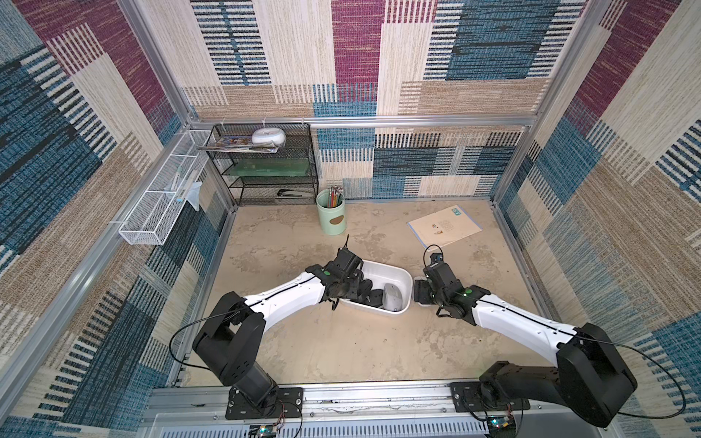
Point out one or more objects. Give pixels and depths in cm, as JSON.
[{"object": "black computer mouse", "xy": [374, 298], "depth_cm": 91.3}, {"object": "grey computer mouse", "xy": [392, 298], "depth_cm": 88.9}, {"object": "white round device on shelf", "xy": [264, 135], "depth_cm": 90.9}, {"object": "black stapler on bottom shelf", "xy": [282, 192], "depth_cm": 112.3}, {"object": "green pad on shelf", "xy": [242, 167], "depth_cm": 100.7}, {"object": "beige notebook", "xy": [435, 230], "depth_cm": 112.2}]
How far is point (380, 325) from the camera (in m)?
0.882
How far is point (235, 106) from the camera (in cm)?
92.2
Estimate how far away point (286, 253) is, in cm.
105.9
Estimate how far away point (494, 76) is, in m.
0.866
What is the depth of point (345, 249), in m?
0.708
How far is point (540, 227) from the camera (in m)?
0.993
